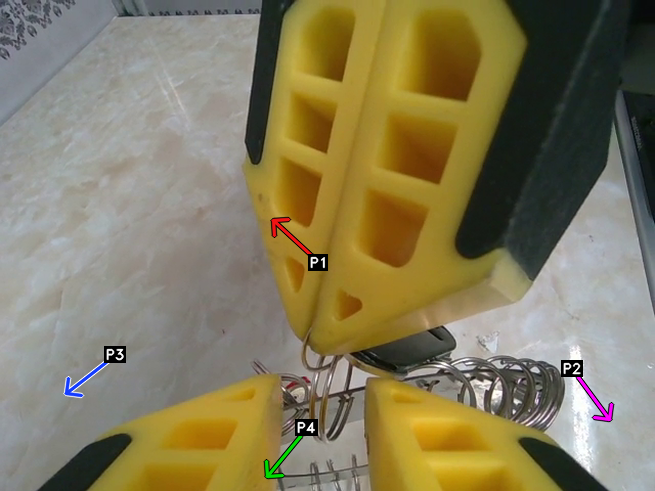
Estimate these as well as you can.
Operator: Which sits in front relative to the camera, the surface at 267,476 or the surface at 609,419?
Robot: The surface at 267,476.
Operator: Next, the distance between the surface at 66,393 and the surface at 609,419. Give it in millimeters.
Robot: 358 millimetres.
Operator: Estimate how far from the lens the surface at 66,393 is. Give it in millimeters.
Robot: 290 millimetres.
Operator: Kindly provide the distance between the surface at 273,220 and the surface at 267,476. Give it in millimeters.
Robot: 47 millimetres.
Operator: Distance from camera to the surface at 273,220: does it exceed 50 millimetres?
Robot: Yes.
